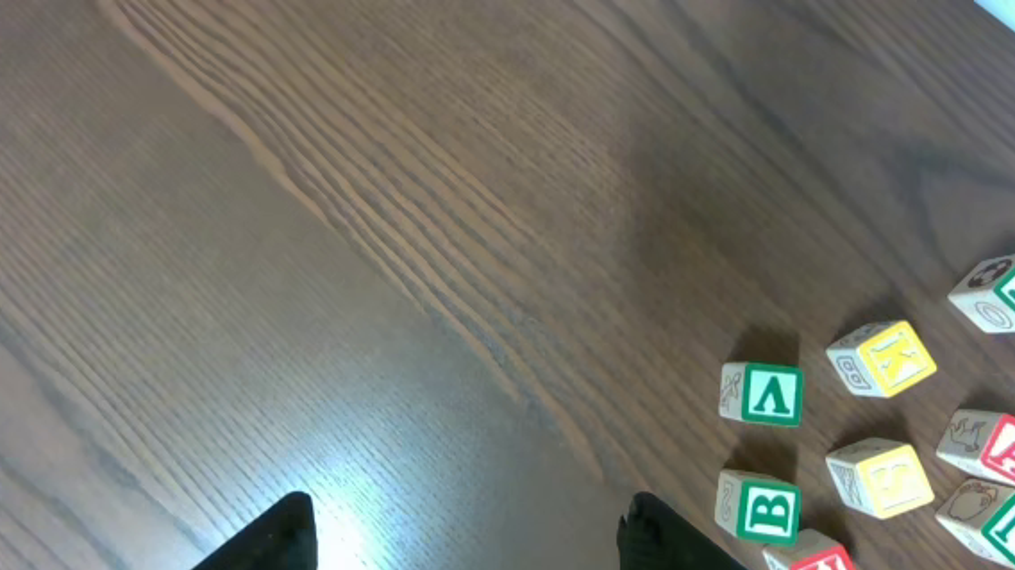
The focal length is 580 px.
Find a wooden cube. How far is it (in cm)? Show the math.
Location: (985, 444)
Edges: (981, 475), (998, 413)
Span in pixels = sqrt((998 - 981)**2 + (475 - 413)**2) = 64 px
Real span ~ 3.3 cm
Depth = focal length * real span / span in pixels = 580 * 3.3 / 64 = 29.9 cm
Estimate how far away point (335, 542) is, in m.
0.33
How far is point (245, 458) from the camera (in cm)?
34.2
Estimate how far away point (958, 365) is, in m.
0.32
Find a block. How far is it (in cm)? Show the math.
Location: (758, 501)
Edges: (753, 539), (762, 474)
Span in pixels = sqrt((762 - 753)**2 + (539 - 474)**2) = 66 px
Real span ~ 3.3 cm
Depth = focal length * real span / span in pixels = 580 * 3.3 / 66 = 29.0 cm
